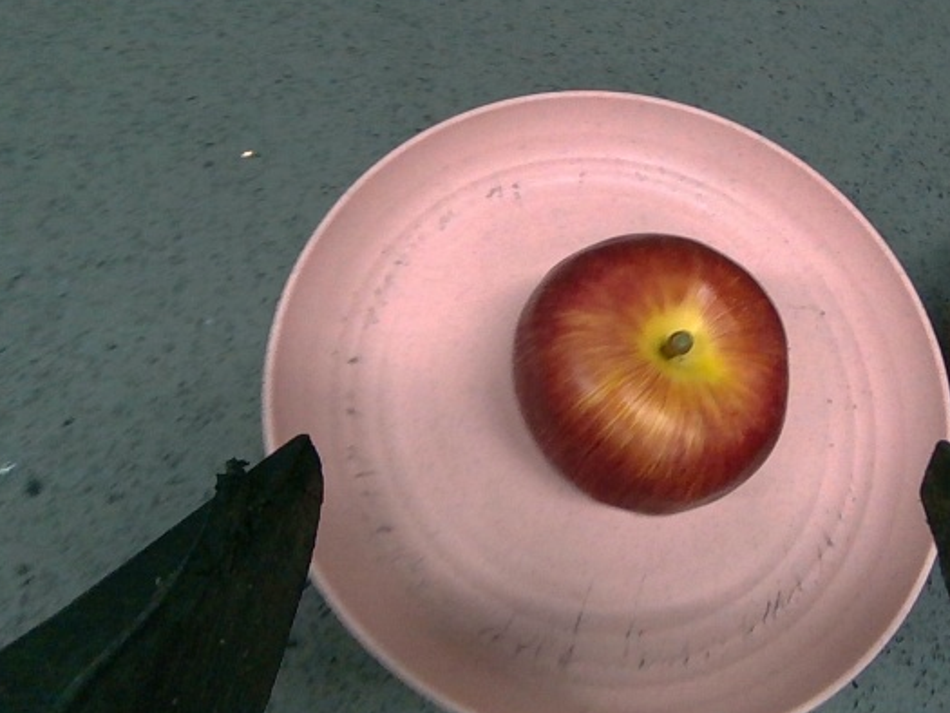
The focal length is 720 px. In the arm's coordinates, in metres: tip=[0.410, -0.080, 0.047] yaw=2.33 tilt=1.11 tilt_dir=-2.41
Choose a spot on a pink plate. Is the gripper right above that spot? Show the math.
Pink plate: pixel (572, 623)
Where the gripper would land: (545, 645)
Error right in the picture ≈ 0.008 m
Error up in the picture ≈ 0.006 m
Picture right, in the arm's axes = (cos(yaw), sin(yaw)) = (cos(2.33), sin(2.33)) = (-0.688, 0.725)
Picture up, in the arm's axes = (-sin(yaw), cos(yaw)) = (-0.725, -0.688)
Move = error right × picture right + error up × picture up = 0.008 × (-0.688, 0.725) + 0.006 × (-0.725, -0.688) = (-0.010, 0.002) m
New position = tip + move = (0.410, -0.080) + (-0.010, 0.002) = (0.400, -0.078) m
Distance to move = √((-0.010)² + 0.002²) = 0.010 m
Lined up (within 0.02 m)? 0.010 < 0.02, so yes
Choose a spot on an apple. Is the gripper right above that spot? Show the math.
Apple: pixel (648, 341)
Where the gripper would land: (545, 645)
Error right in the picture ≈ 0.020 m
Error up in the picture ≈ 0.060 m
Picture right, in the arm's axes = (cos(yaw), sin(yaw)) = (cos(2.33), sin(2.33)) = (-0.688, 0.725)
Picture up, in the arm's axes = (-sin(yaw), cos(yaw)) = (-0.725, -0.688)
Move = error right × picture right + error up × picture up = 0.020 × (-0.688, 0.725) + 0.060 × (-0.725, -0.688) = (-0.057, -0.027) m
New position = tip + move = (0.410, -0.080) + (-0.057, -0.027) = (0.353, -0.107) m
Distance to move = √((-0.057)² + (-0.027)²) = 0.063 m
Lined up (within 0.02 m)? 0.063 ≥ 0.02, so no
